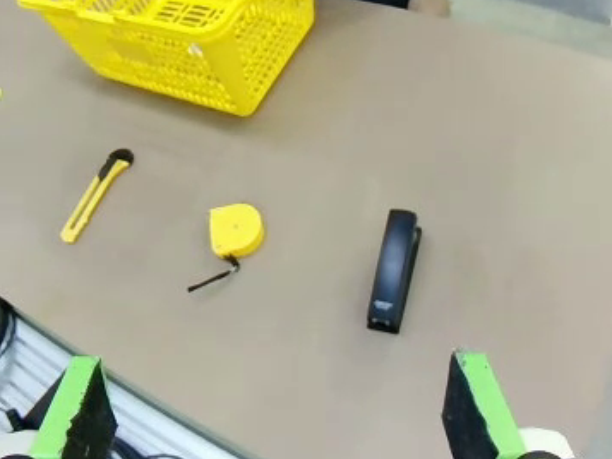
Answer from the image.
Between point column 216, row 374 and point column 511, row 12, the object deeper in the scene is point column 511, row 12.
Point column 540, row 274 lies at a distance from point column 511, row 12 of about 1.694 metres.
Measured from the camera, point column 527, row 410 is 0.545 metres away.
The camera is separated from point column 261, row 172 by 0.734 metres.
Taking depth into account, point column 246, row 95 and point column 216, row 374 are 0.328 metres apart.
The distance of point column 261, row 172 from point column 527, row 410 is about 0.400 metres.
